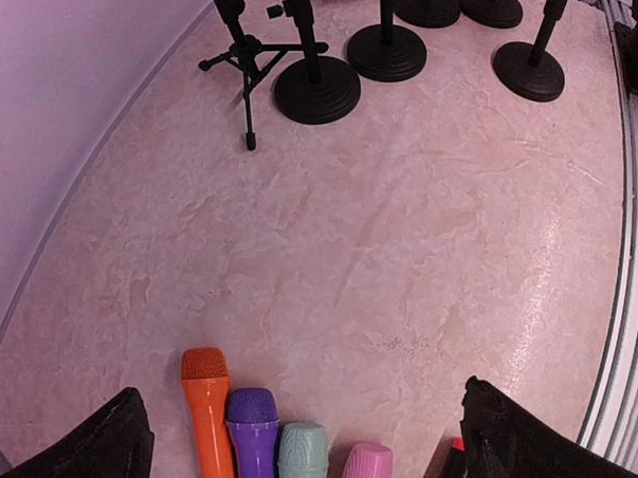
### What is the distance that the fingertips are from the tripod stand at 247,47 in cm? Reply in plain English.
About 42.9cm straight-line.

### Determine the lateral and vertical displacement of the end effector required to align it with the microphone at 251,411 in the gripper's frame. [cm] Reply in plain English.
I'd say 4.3cm to the left and 18.7cm down.

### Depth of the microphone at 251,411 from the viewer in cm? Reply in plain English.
Approximately 29.4cm.

